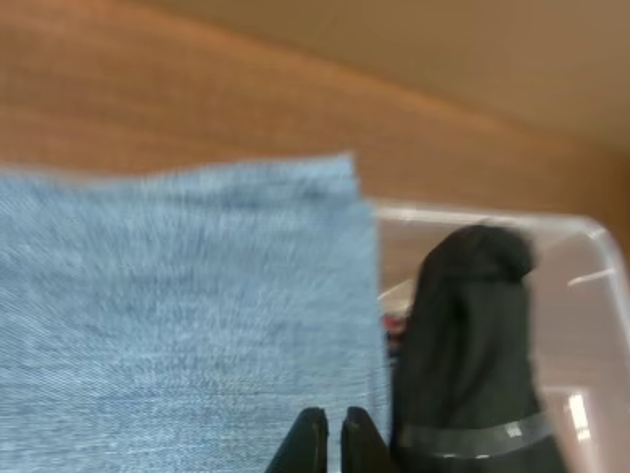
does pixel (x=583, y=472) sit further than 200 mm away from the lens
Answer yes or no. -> Yes
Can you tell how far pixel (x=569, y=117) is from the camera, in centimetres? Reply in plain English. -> The range from the camera to pixel (x=569, y=117) is 52.8 cm.
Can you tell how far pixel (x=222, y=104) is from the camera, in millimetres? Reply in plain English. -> The distance from the camera to pixel (x=222, y=104) is 366 mm.
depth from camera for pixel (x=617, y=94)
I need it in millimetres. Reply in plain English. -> From where the picture was taken, pixel (x=617, y=94) is about 490 mm away.
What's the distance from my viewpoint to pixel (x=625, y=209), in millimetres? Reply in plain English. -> Measured from the camera, pixel (x=625, y=209) is 584 mm away.
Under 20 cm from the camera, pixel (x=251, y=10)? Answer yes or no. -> No
